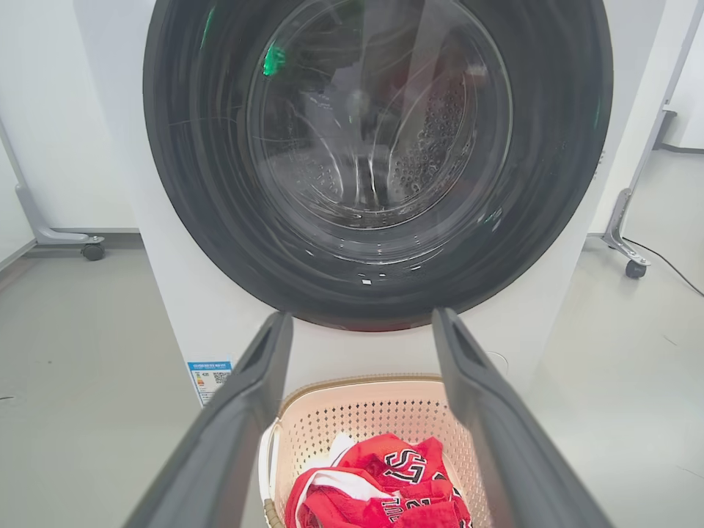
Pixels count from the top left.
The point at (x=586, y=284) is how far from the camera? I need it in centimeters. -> Roughly 100.1 cm
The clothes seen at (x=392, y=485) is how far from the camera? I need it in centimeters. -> Roughly 45.0 cm
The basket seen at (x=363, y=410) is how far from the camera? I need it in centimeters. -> Roughly 53.1 cm
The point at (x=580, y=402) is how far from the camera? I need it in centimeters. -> Roughly 64.8 cm
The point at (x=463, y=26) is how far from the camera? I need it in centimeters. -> Roughly 35.3 cm
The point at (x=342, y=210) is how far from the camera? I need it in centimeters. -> Roughly 47.7 cm
